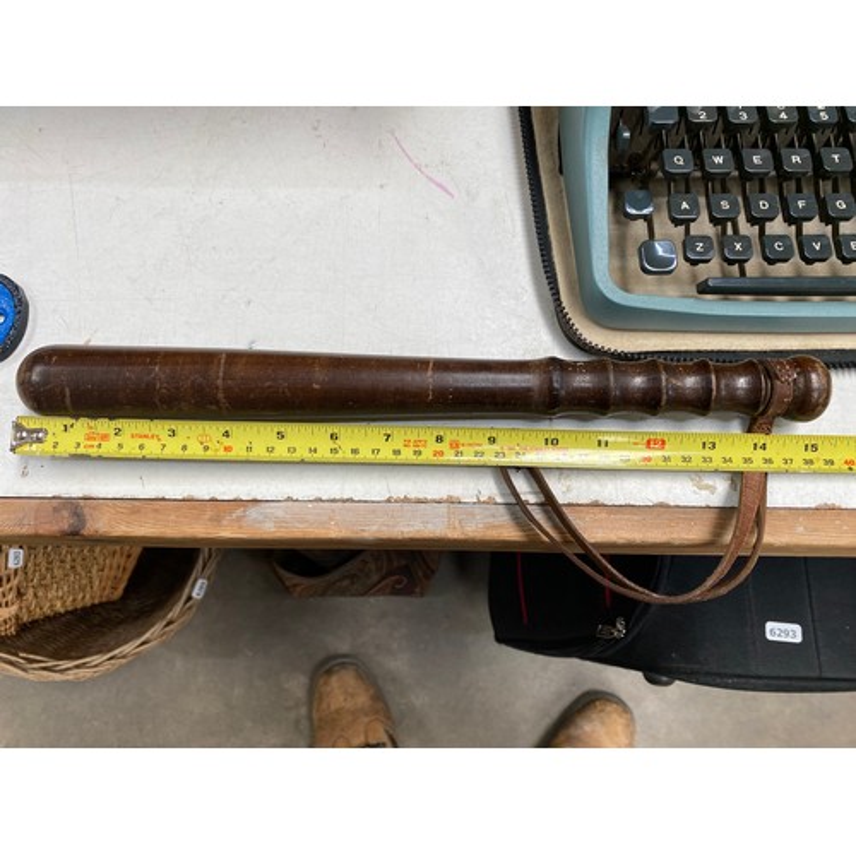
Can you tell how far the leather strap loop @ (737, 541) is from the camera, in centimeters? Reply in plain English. Measured from the camera, the leather strap loop @ (737, 541) is 52 cm away.
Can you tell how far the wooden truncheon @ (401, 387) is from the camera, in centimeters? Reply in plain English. Measured from the camera, the wooden truncheon @ (401, 387) is 52 cm away.
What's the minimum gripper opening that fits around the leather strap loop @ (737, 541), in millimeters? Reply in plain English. Measured across, the leather strap loop @ (737, 541) comes to 103 mm.
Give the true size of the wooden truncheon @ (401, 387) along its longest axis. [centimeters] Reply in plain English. Along its longest axis, the wooden truncheon @ (401, 387) measures 39 cm.
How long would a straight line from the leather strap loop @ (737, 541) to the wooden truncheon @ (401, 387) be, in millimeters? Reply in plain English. In the real scene, the leather strap loop @ (737, 541) and the wooden truncheon @ (401, 387) are separated by 176 mm, point to point.
